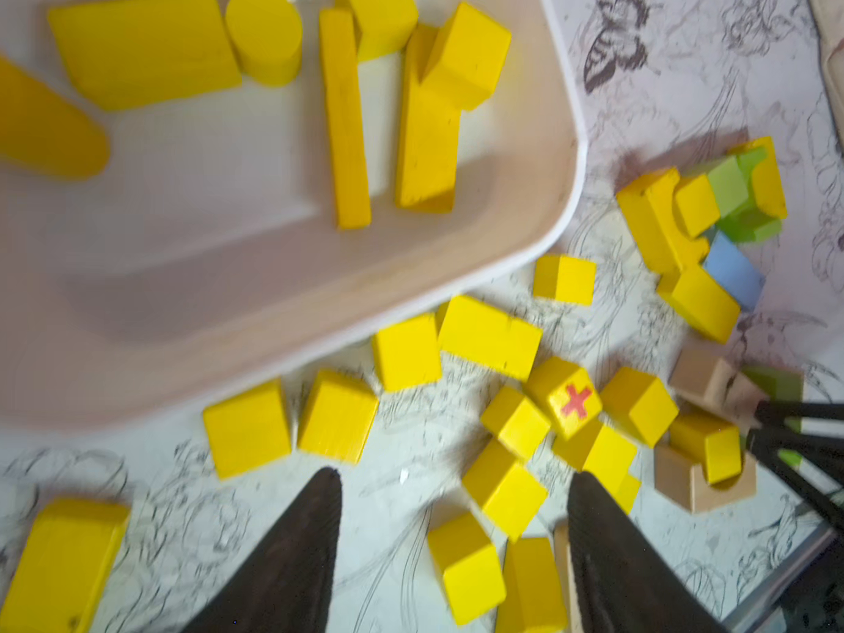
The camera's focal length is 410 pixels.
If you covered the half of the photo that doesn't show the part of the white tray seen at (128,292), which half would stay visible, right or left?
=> left
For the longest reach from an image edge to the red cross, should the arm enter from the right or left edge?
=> left
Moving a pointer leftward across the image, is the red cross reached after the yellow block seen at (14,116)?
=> no
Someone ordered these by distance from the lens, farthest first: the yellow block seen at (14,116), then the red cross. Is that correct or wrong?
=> wrong
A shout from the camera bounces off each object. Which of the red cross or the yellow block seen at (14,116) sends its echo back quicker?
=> the yellow block
